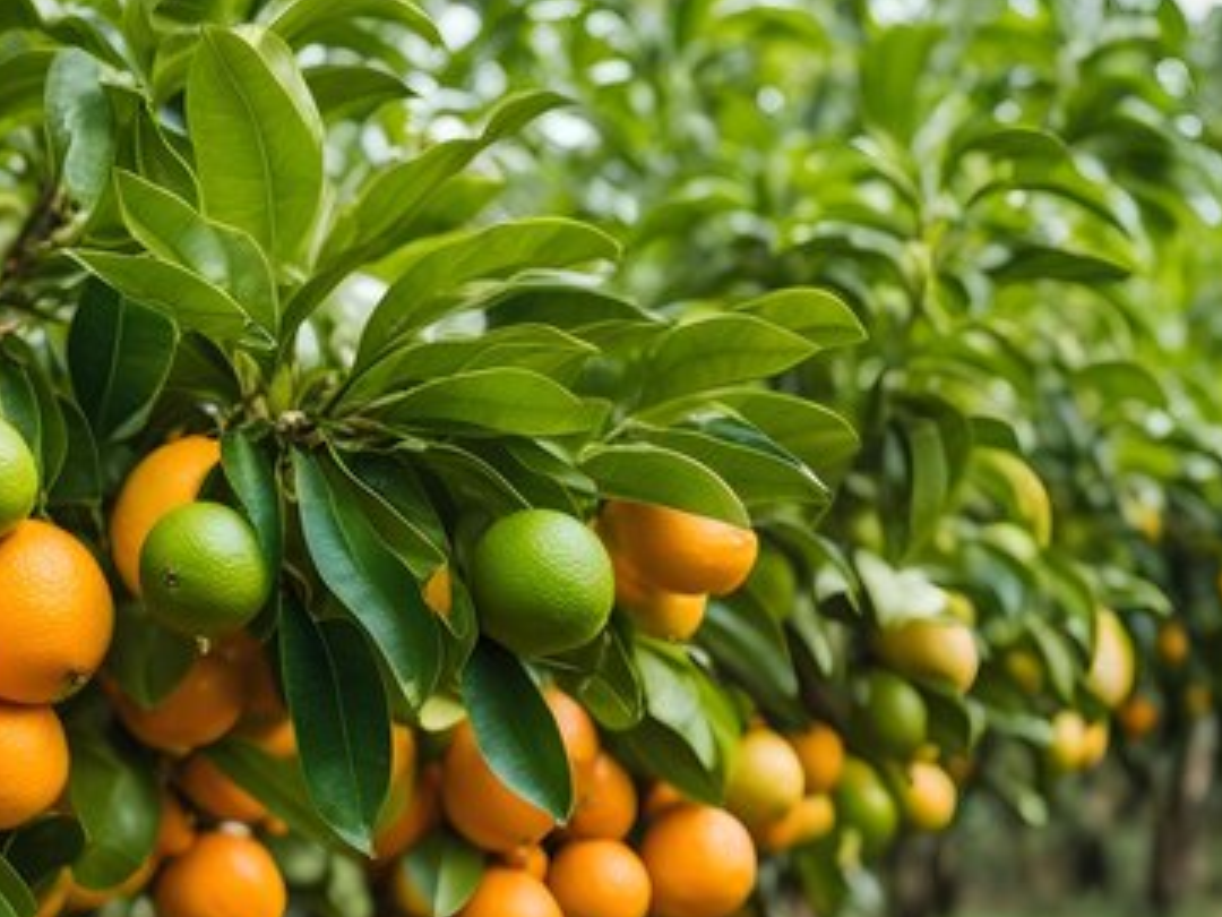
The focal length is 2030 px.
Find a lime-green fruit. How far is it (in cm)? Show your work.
Pixel: (541, 582)
Endpoints: (510, 514), (571, 646)
Span in pixels = √((571 − 510)² + (646 − 514)²) = 145 px
True span ≈ 5.0 cm
Distance = focal length × true span ÷ span in pixels = 2030 × 5.0 ÷ 145 = 70.0 cm
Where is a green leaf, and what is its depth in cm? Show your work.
Pixel: (337, 721)
Endpoints: (293, 599), (364, 850)
Span in pixels = √((364 − 293)² + (850 − 599)²) = 261 px
True span ≈ 9.3 cm
Distance = focal length × true span ÷ span in pixels = 2030 × 9.3 ÷ 261 = 72.3 cm
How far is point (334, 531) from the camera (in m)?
0.70
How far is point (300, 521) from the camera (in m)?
0.72
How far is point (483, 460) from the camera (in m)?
0.73
